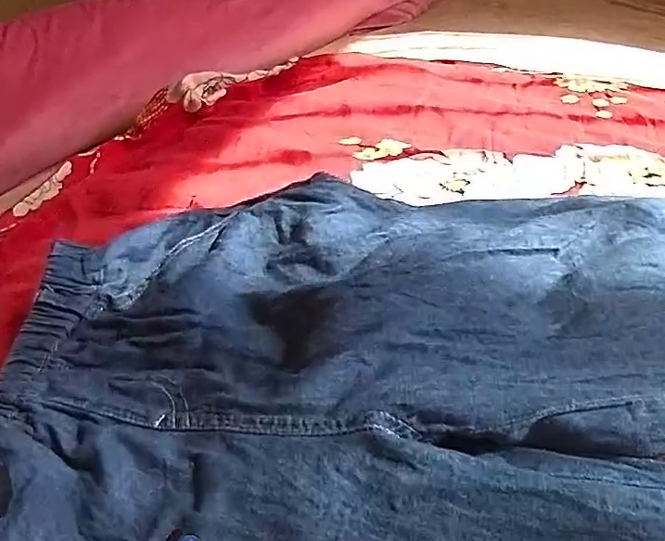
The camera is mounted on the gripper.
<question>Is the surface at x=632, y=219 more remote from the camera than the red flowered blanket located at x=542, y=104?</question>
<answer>No.</answer>
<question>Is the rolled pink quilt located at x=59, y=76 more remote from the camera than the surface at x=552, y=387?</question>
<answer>Yes.</answer>
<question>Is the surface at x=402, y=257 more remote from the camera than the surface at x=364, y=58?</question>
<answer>No.</answer>
